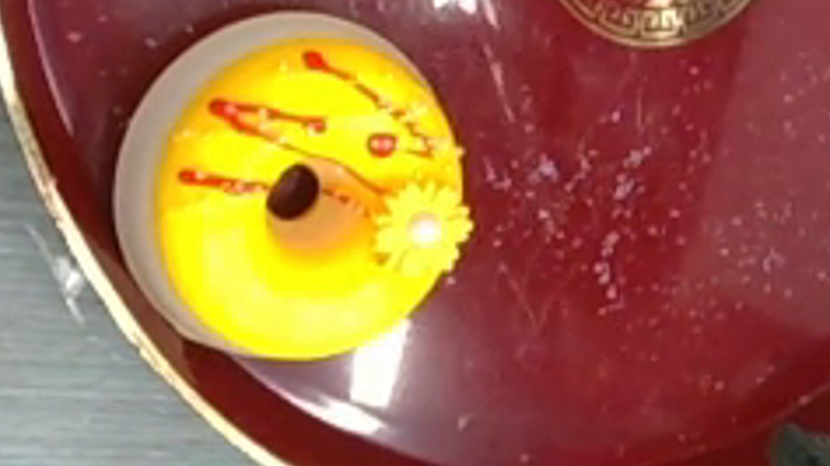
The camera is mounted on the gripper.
Is the yellow donut narrow enough to fit in the gripper, which opens to 50 millimeters? Answer yes or no. -> No
Toward the yellow donut in the image: is the red tray located at [660, 296] moved up or down? -> Up
From the camera's view, to reach the red tray located at [660, 296], which way must the yellow donut travel horizontally? -> Right
